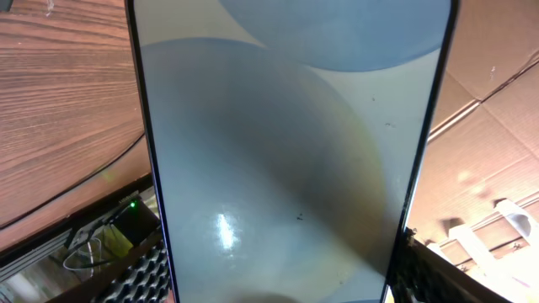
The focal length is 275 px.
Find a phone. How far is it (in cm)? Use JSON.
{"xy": [286, 169], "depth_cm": 7.7}
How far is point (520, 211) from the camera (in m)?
0.763
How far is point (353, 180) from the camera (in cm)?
7.7
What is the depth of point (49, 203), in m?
0.344
